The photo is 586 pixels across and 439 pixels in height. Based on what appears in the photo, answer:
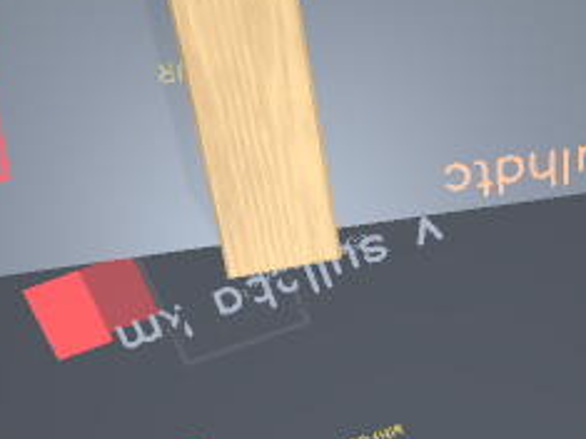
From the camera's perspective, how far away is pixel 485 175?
42.6cm

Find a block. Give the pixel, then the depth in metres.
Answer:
(250,93), 0.380 metres

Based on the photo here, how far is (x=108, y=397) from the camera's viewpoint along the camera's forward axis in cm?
45.5

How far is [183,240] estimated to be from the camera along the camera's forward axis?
1.397ft

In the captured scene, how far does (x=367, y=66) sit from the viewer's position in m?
0.404

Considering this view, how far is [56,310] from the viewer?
0.436 m

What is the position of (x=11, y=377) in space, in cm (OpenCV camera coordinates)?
(-11.3, 6.4, 44.7)

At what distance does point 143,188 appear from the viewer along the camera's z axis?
0.415 metres

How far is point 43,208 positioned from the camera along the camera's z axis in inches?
16.33

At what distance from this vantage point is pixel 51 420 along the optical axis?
45.7 centimetres
